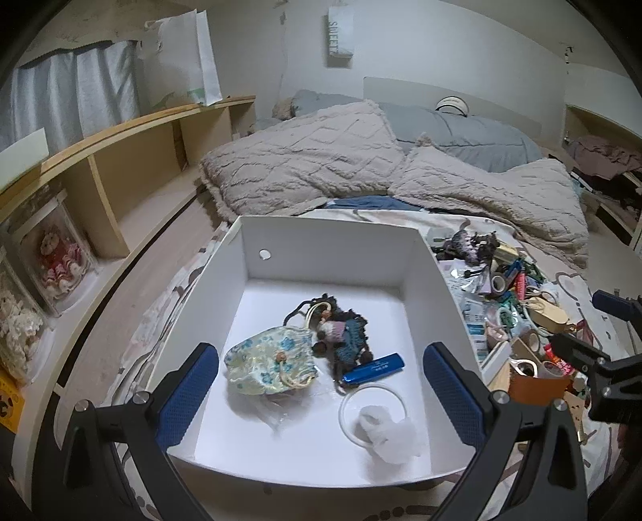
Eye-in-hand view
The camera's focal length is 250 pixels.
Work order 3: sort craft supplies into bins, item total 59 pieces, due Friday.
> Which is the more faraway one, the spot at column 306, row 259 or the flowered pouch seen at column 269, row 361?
spot at column 306, row 259
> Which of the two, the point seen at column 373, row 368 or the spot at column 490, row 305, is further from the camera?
spot at column 490, row 305
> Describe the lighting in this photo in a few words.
Soft, fairly even indoor light
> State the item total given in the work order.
59 pieces
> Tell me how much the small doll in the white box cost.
I can't tell what the doll cost, since no price can be seen in the photo.
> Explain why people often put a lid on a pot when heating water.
A lid traps heat and steam, so the water boils sooner and uses less energy.
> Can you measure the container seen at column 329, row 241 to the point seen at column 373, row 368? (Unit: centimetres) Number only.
17.6
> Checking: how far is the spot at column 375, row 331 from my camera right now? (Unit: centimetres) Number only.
32.0
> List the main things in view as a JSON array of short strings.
["white box", "floral pouch", "small doll", "blue rectangular item", "white ring", "crumpled clear plastic", "quilted bedding", "pile of small items", "wooden shelf", "curtain", "gripper jaws"]
